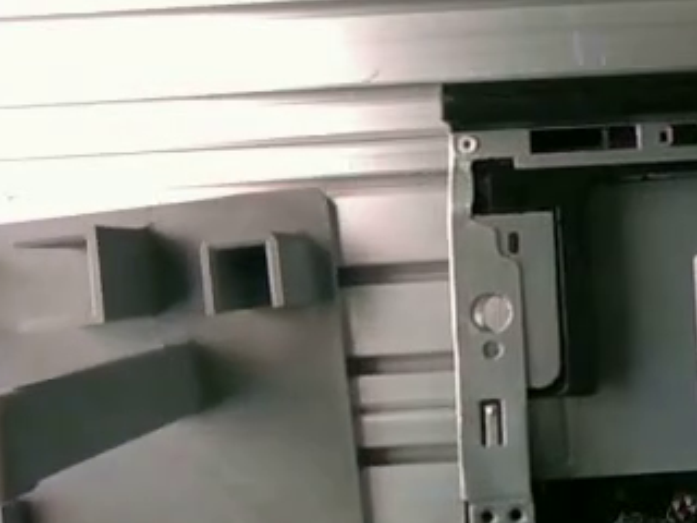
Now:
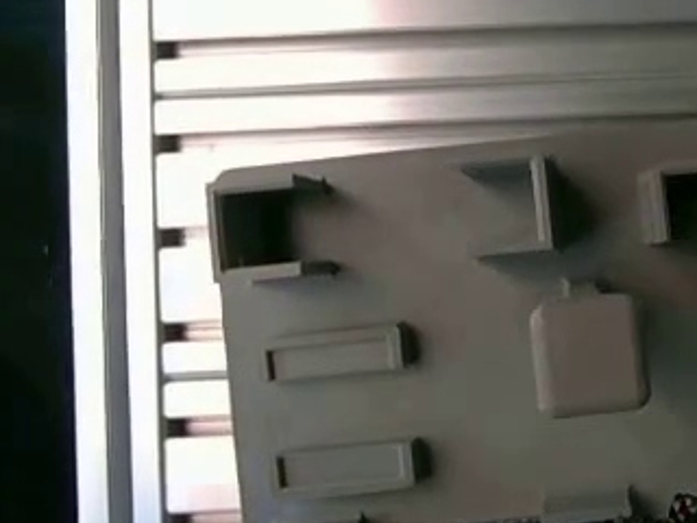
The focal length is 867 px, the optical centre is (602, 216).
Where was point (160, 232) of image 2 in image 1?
out of view
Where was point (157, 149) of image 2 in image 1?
out of view
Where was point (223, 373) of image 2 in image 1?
out of view
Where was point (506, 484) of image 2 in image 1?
out of view
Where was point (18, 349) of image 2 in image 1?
out of view
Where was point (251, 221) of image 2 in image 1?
out of view
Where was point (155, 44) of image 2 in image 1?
out of view
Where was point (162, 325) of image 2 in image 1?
out of view
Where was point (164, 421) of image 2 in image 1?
out of view
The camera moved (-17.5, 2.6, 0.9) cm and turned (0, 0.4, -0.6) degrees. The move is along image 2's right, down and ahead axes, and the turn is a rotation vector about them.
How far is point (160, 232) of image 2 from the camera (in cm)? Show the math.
Match in image 1: out of view, so can't triangulate
Depth by eye ≈ 36.2 cm
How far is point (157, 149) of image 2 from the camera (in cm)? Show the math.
Match in image 1: out of view, so can't triangulate
Depth by eye ≈ 36.3 cm
